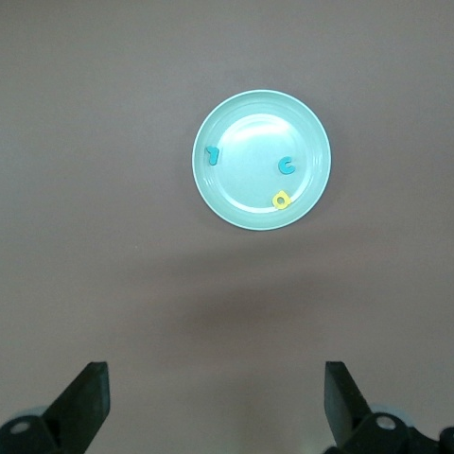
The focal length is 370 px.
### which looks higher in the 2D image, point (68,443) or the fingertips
the fingertips

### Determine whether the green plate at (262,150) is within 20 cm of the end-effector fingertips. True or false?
false

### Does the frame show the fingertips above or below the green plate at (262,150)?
below

